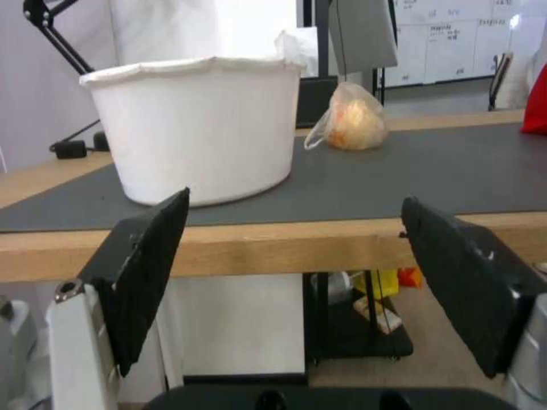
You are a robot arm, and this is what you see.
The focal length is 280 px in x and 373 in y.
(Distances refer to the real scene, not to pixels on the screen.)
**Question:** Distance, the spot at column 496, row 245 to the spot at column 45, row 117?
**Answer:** That's roughly 1.12 m.

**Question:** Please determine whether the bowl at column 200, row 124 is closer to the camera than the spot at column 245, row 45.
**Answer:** yep

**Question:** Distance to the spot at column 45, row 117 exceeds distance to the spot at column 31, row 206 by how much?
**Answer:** It's 0.56 m deeper.

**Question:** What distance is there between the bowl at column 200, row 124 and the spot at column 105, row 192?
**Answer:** It comes to 0.17 m.

